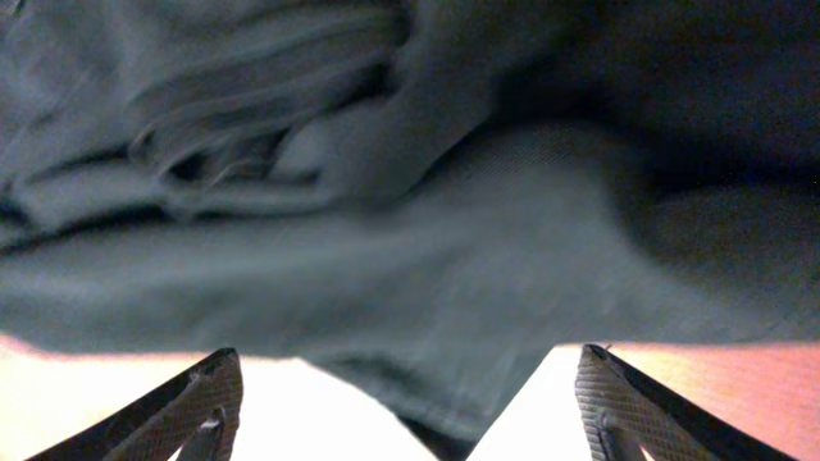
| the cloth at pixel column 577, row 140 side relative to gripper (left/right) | Right. |
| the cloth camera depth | 12.8 centimetres. |
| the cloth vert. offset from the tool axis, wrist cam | Up by 4.3 centimetres. |
